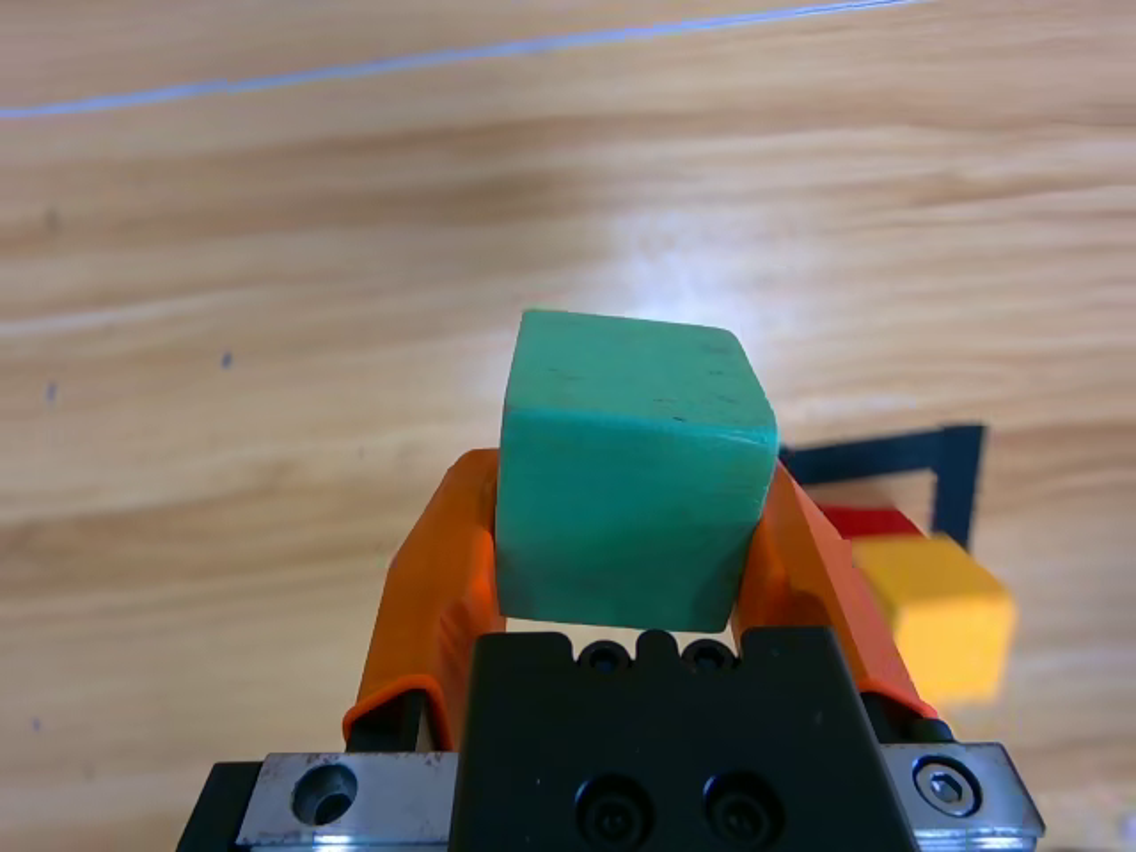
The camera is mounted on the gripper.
Estimate the teal-green cube at x=641, y=426's real width, not how big it looks in the image. Use meters. Tell me briefly. -> Best guess: 0.041 metres.
Distance of the teal-green cube at x=641, y=426 from the lens? Use meters. Tell me briefly. -> That's 0.103 metres.
Quick one: depth of the yellow cube at x=952, y=616? Use meters. Tell me briefly. -> Approximately 0.218 metres.
